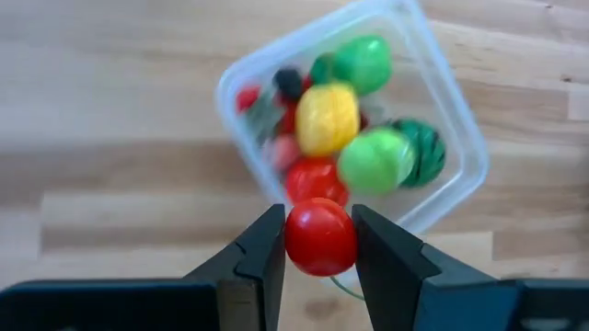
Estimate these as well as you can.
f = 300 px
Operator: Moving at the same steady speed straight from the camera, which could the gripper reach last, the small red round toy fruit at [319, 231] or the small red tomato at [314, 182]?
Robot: The small red tomato
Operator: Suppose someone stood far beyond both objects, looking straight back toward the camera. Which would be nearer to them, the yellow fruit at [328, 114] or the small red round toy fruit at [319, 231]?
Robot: The yellow fruit
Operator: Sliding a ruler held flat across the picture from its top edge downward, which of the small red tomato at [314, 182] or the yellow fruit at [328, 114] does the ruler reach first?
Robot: The yellow fruit
